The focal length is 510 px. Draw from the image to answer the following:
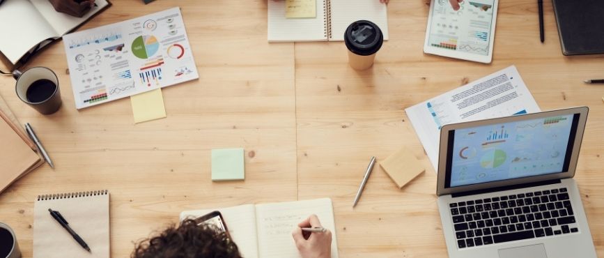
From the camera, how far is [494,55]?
1.30 m

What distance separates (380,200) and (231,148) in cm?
37

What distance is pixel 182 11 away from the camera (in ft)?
4.50

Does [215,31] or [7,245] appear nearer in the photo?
[7,245]

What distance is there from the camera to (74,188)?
3.92 feet

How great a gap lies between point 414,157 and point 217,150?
47 cm

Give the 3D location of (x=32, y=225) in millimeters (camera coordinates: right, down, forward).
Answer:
(-614, 220, 1155)

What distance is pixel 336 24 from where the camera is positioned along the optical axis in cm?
134

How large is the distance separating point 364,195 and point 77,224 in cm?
65

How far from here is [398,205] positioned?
115 centimetres

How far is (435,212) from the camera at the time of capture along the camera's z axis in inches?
45.0

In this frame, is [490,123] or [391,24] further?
[391,24]

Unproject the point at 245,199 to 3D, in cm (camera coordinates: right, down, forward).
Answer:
(-13, 16, 117)

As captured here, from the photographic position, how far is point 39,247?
1.13m

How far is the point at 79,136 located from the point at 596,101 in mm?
1270

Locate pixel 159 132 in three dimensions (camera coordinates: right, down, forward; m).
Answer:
(-0.35, 0.01, 1.24)

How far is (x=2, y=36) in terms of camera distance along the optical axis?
51.7 inches

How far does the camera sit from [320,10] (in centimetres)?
136

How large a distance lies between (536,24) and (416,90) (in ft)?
1.25

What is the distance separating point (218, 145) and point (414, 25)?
600 millimetres
